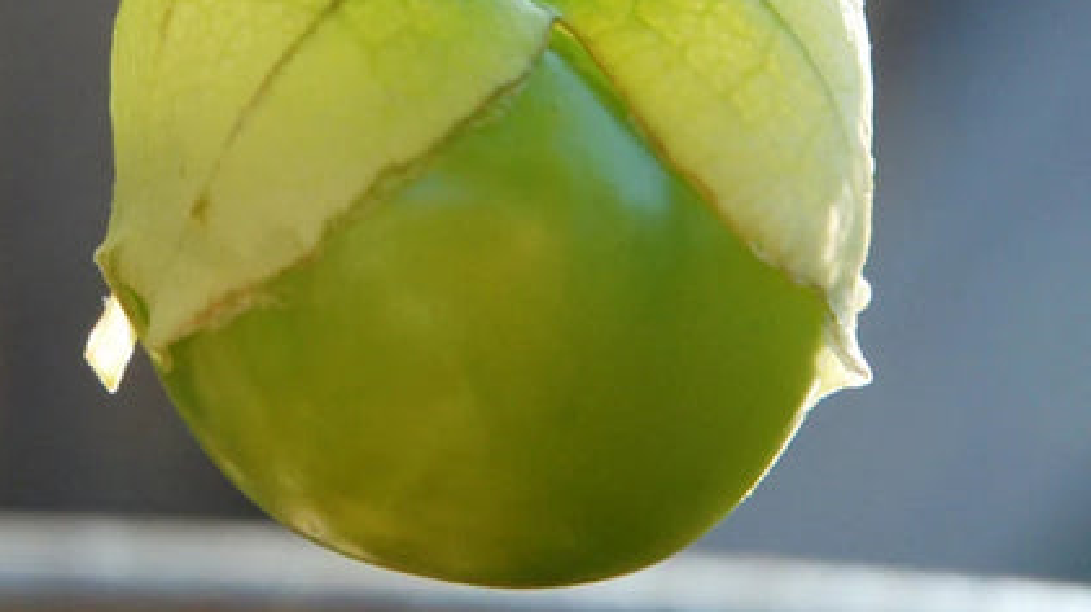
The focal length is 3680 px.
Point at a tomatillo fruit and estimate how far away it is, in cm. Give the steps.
Pixel: (485, 213)
Edges: (112, 120), (864, 296)
Size in the image = √((864 - 112)² + (296 - 120)²) = 772 px
Physical size ≈ 4.7 cm
Distance = focal length · physical size / size in the image = 3680 · 4.7 / 772 = 22.4 cm
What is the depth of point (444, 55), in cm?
22.4
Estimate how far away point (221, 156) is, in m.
0.226
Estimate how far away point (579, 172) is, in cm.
22.3
